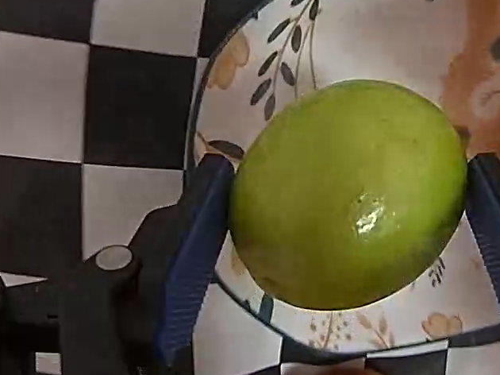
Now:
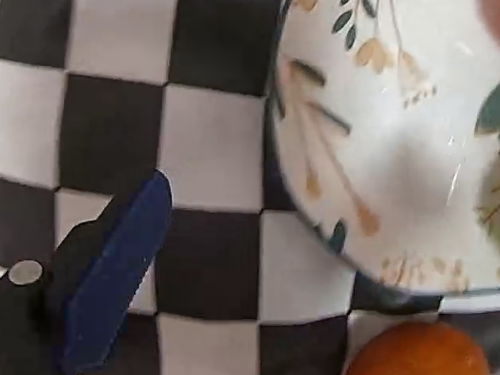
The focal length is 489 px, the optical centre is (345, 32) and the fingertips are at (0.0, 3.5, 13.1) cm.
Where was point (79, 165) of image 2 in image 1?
[5, 246]
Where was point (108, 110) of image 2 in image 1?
[27, 188]
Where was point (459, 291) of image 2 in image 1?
[385, 346]
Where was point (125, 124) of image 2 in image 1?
[45, 202]
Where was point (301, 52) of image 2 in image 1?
[218, 131]
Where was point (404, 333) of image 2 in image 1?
out of view
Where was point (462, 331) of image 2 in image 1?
out of view
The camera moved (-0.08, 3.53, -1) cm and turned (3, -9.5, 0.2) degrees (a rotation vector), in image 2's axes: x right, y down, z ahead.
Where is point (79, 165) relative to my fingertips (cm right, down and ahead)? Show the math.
Same point in image 1: (5, 246)
Lens distortion: too large to triangulate
Depth by eye ≈ 15.2 cm
Right of the camera ≈ -9.5 cm
Down from the camera ≈ 4.8 cm
From the fingertips = (right, down, depth) − fingertips = (-9.5, 4.8, 15.2) − (0.0, 3.5, 13.1) = (-9.5, 1.3, 2.1) cm
Between the fingers? no
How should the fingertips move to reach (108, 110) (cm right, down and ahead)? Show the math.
Same point in image 1: (27, 188)
Lens distortion: too large to triangulate
Depth by eye ≈ 16.0 cm
Right of the camera ≈ -8.5 cm
Down from the camera ≈ 2.8 cm
From the fingertips = (right, down, depth) − fingertips = (-8.5, 2.8, 16.0) − (0.0, 3.5, 13.1) = (-8.5, -0.7, 2.9) cm
Between the fingers? no
